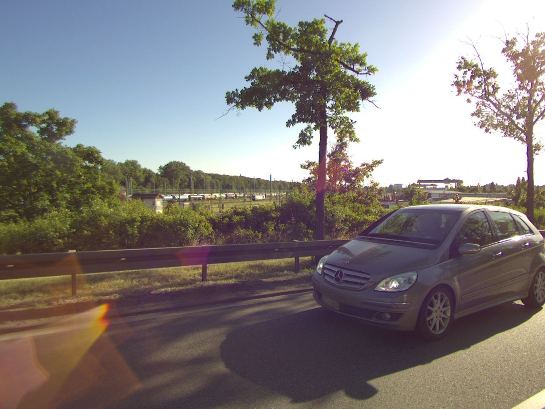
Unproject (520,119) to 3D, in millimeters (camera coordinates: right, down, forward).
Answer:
(10648, -3499, 14208)

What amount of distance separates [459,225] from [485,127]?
490 inches

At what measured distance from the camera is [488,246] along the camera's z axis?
479 centimetres

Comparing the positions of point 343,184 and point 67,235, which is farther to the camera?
point 343,184

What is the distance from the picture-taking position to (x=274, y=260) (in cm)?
806

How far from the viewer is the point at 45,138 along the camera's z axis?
1425cm

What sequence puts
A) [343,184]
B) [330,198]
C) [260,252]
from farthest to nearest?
[343,184]
[330,198]
[260,252]

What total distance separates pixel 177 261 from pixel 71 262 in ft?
4.77

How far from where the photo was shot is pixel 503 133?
1612 centimetres

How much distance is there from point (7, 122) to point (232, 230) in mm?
9459

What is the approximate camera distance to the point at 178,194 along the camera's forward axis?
74789mm

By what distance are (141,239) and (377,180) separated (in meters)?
11.0

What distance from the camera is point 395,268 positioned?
4.64 m

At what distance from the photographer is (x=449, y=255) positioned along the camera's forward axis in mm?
4465

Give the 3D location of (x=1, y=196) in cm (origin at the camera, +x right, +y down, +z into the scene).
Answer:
(-968, -28, 1216)

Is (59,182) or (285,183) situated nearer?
(59,182)

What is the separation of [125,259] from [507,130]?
1756cm

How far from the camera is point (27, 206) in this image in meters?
14.1

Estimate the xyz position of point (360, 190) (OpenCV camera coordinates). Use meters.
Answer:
(4.18, -0.65, 15.76)

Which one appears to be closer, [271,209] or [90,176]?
[271,209]

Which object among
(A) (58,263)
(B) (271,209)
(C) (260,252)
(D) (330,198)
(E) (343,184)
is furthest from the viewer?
(E) (343,184)

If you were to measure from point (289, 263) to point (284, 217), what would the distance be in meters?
4.77

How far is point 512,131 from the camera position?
15.7 metres
